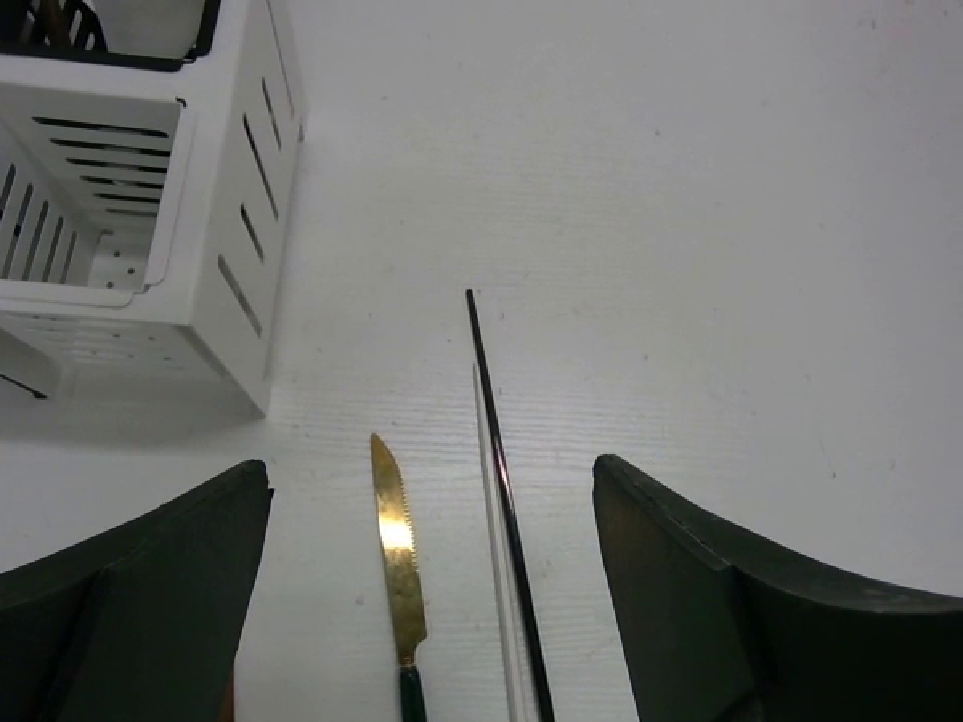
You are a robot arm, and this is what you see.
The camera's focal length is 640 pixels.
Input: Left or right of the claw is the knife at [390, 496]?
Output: The answer is left.
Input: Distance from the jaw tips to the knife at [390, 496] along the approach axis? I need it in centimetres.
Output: Roughly 8.5 centimetres.
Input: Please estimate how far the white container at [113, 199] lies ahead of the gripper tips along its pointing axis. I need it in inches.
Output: 6.8 inches more.
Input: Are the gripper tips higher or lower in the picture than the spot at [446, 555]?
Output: In the picture, the gripper tips appear higher than the spot at [446, 555].
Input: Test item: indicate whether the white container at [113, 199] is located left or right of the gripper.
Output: Hmm, left.
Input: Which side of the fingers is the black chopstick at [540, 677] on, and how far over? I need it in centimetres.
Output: Probably 4.8 centimetres right.
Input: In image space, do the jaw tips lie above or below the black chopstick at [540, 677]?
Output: In the image, the jaw tips are above the black chopstick at [540, 677].
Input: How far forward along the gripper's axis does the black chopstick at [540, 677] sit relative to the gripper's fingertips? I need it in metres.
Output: 0.008 metres ahead.
